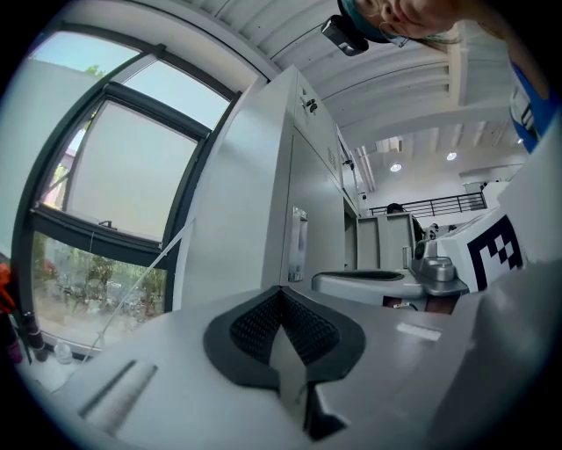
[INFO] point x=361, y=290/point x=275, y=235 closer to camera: Point x=361, y=290.
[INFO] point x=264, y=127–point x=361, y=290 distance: 12.9in.
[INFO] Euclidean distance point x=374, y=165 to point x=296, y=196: 259.5in.
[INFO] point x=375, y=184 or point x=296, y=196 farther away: Point x=375, y=184.
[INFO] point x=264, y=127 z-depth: 10.0in.
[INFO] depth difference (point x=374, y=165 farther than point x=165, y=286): 169.7in.
